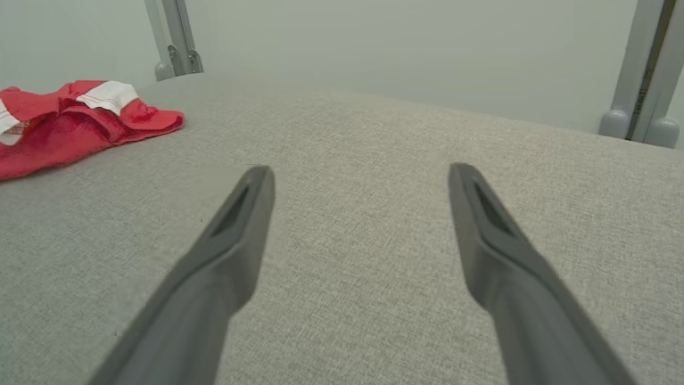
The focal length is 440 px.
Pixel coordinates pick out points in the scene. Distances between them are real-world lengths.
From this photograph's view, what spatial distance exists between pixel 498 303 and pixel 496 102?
783 mm

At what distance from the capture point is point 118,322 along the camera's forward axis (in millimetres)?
265

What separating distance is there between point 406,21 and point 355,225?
2.013ft

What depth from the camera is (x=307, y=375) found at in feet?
0.744

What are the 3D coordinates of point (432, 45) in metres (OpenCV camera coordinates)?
(0.170, -0.274, 0.801)

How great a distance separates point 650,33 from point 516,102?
0.738 feet

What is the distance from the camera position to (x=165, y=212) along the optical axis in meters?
0.336

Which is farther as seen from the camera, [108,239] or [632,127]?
[632,127]

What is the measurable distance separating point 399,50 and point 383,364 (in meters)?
0.716

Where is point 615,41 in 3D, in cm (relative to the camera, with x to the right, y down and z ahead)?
(42.2, -23.1, 64.8)

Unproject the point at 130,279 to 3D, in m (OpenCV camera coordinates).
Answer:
(-0.135, 0.055, 0.288)

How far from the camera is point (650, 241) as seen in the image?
0.274m

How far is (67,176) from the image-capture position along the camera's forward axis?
15.64 inches

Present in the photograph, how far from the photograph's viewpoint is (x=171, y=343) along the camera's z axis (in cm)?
6.8

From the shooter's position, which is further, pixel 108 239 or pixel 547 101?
pixel 547 101

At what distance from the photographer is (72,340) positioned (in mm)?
260

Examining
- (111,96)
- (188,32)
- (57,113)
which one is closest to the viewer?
(57,113)

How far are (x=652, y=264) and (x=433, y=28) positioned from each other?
623 mm

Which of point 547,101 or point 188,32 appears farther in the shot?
point 188,32

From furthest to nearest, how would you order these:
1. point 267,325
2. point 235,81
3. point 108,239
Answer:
point 235,81
point 108,239
point 267,325

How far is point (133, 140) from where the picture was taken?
43.3 cm

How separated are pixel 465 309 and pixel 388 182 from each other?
12.4cm

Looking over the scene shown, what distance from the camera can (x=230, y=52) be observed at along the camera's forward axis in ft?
3.503
